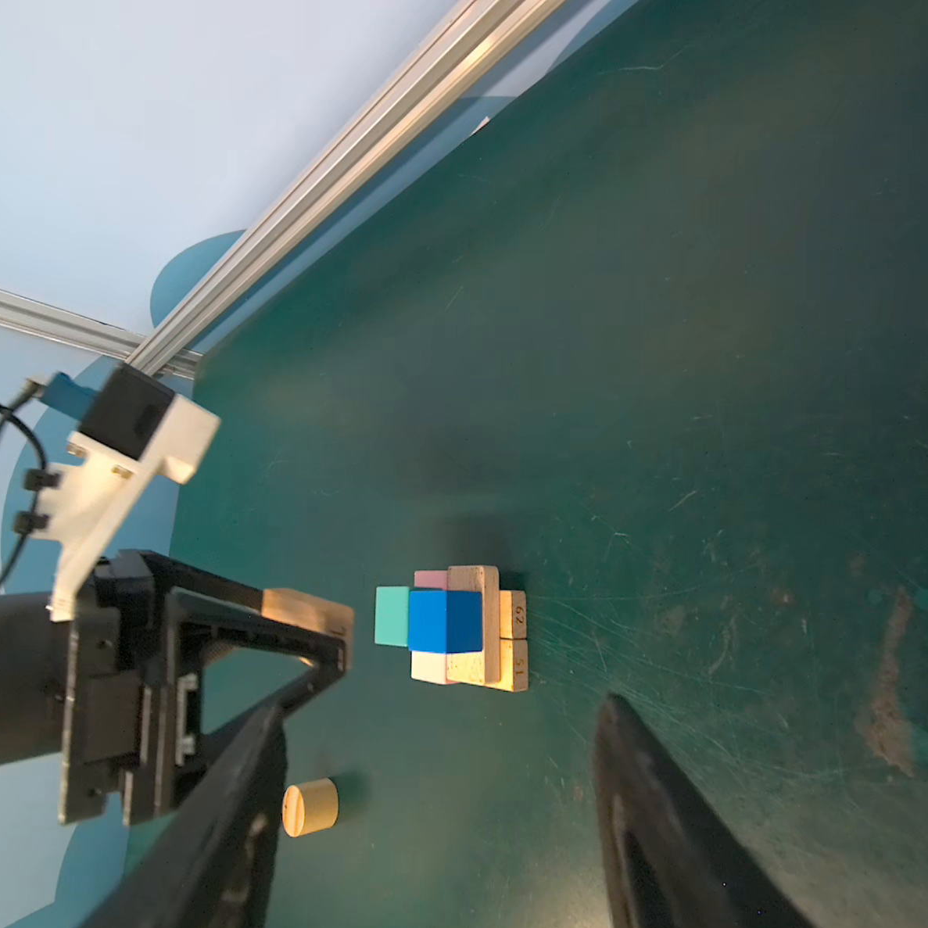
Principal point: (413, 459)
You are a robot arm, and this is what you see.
Camera-frame coordinates of the tan cylinder (x right, y down, z forward), in meters?
=> -0.081, 0.249, 0.383
